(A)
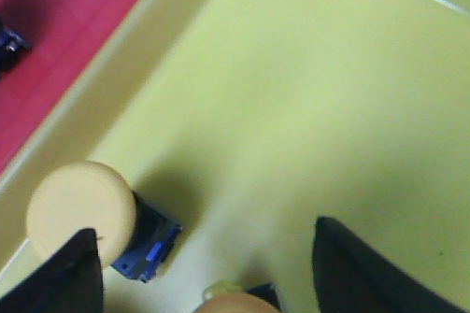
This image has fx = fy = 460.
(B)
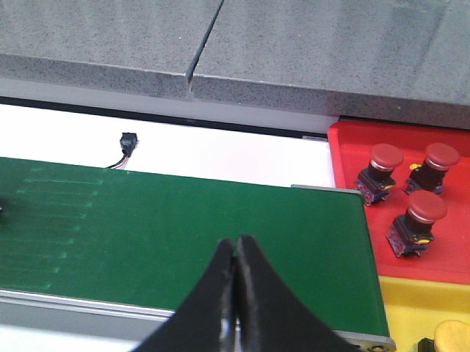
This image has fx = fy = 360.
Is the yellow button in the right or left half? right
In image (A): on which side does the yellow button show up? left
